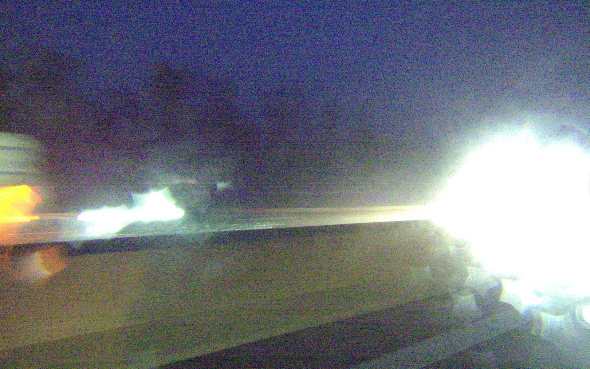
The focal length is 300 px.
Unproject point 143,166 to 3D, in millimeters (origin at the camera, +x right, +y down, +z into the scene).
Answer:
(-21347, -2673, 41979)

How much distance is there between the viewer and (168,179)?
4311 cm

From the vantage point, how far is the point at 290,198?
513 inches

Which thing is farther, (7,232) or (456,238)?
(7,232)

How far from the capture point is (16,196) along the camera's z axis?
1204 centimetres

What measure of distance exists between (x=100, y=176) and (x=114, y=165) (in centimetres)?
316

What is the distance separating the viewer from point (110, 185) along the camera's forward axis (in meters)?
39.4

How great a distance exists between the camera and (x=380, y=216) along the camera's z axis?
6.89m

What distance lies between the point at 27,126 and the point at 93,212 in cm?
724

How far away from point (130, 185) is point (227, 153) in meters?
14.7

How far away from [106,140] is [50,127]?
2884cm

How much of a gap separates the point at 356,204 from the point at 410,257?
24.0 metres

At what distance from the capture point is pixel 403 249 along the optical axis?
4387 mm

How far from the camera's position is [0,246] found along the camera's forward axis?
38.3ft

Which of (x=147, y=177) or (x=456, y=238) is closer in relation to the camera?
(x=456, y=238)

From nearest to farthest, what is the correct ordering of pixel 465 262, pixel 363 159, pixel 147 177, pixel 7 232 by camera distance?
pixel 465 262
pixel 7 232
pixel 147 177
pixel 363 159

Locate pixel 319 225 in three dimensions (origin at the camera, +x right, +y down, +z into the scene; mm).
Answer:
(414, 706, 5697)

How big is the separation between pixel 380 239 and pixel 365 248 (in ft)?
1.12

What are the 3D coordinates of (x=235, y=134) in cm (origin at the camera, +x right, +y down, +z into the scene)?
(-977, -799, 4810)

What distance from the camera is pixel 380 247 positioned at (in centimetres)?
417

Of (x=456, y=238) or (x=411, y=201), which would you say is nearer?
(x=456, y=238)

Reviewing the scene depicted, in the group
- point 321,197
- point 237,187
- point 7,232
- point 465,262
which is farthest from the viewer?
point 321,197

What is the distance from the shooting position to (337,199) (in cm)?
6035
